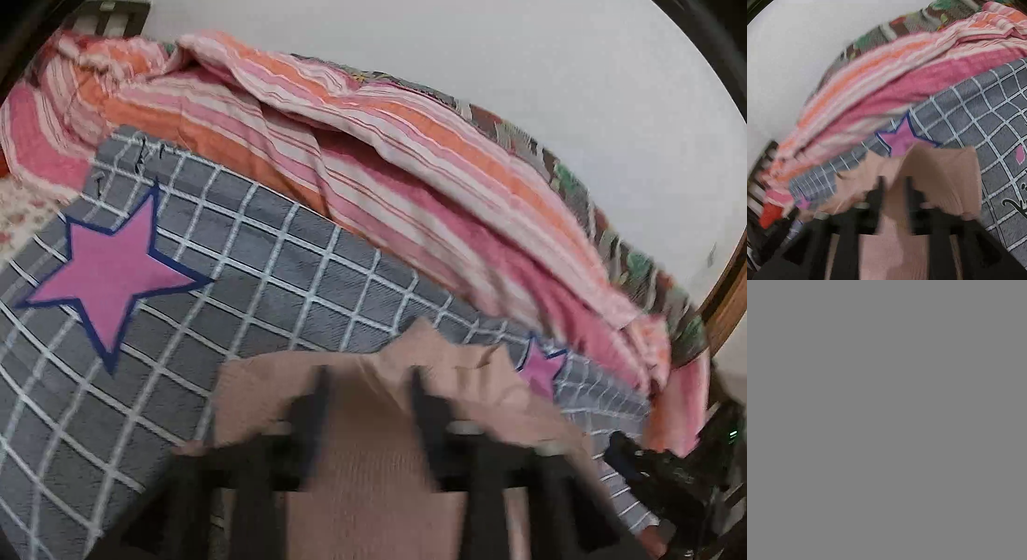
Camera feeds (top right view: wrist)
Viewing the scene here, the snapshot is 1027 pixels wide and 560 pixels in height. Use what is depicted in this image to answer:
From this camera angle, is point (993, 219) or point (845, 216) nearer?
point (845, 216)

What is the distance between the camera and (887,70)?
22.9 cm

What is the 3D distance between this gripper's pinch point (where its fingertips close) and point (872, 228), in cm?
6.3

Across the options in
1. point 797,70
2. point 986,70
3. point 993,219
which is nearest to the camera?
point 993,219

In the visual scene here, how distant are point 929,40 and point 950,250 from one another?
0.333 meters

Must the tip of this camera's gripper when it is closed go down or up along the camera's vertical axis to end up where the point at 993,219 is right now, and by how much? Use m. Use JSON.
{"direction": "down", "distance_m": 0.046}

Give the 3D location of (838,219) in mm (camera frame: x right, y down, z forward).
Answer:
(-31, 49, 68)

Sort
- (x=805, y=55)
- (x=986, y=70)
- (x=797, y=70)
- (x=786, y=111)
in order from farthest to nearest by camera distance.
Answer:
(x=786, y=111) → (x=797, y=70) → (x=805, y=55) → (x=986, y=70)

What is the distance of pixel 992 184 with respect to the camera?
0.398ft

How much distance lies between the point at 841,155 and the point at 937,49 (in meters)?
0.320

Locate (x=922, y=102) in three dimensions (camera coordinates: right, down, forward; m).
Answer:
(0.062, -0.066, 0.220)

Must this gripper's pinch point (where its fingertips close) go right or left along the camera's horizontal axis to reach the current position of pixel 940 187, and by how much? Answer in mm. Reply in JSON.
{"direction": "right", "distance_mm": 57}

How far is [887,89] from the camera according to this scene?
0.240 meters

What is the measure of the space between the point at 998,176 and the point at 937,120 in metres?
0.132

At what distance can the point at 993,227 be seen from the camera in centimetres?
8.6

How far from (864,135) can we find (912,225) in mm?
244

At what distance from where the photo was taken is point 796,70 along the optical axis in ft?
1.446

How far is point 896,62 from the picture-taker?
0.224 metres

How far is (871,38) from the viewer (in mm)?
305

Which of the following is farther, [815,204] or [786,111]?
[786,111]

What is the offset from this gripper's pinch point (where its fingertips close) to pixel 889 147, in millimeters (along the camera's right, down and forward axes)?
(-4, -29, 134)

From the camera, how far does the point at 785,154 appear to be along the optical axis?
43.1 centimetres

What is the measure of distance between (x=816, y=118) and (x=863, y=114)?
148 mm

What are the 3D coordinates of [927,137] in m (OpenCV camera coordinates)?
(0.070, -0.005, 0.223)

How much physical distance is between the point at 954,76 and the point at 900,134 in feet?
0.482

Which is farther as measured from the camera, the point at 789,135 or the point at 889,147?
the point at 789,135

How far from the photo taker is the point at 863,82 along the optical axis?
0.250m
